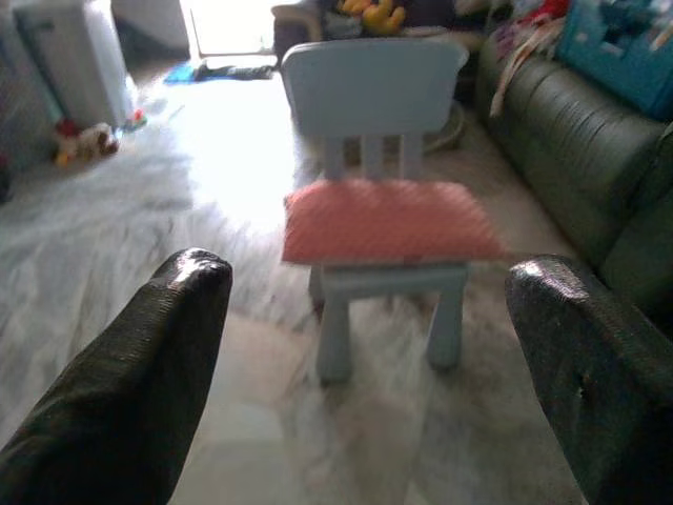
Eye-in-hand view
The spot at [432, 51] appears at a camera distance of 0.859 meters.
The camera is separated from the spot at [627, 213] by 1.015 meters.
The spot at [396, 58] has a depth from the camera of 0.854 meters.
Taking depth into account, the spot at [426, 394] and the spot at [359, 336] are 0.209 meters apart.
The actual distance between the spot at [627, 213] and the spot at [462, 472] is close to 0.705 meters.
